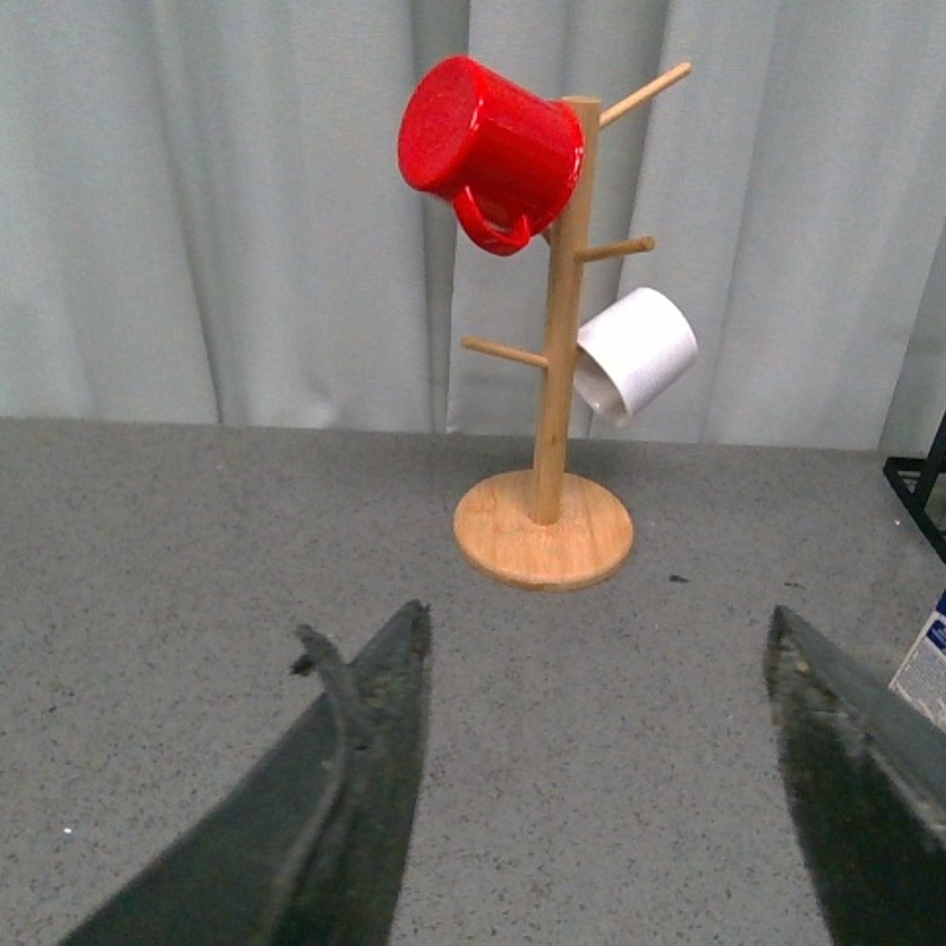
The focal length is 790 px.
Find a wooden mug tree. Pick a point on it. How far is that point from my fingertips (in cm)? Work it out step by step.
Where the fingertips would meet: pixel (594, 628), depth ≈ 10.2 cm
Wooden mug tree: pixel (540, 527), depth ≈ 56.3 cm
Forward = object depth − fingertip depth = 56.3 − 10.2 = 46.1 cm
Right of the fingertips ≈ 0.8 cm
Down from the fingertips ≈ 1.1 cm
Straight-line distance = √(forward² + right² + down²) = √(46.1² + 0.8² + 1.1²) = 46.1 cm
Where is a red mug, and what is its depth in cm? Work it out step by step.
Position in the image: (487, 146)
Opposite edges: (405, 118), (568, 197)
Apparent size = √((568 − 405)² + (197 − 118)²) = 181 px
Actual size ≈ 9.1 cm
Distance = focal length × actual size / apparent size = 790 × 9.1 / 181 = 39.7 cm
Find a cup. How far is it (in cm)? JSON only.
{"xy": [637, 345], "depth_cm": 49.5}
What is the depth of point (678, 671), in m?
0.472
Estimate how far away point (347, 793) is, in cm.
6.7
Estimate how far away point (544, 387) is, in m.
0.504
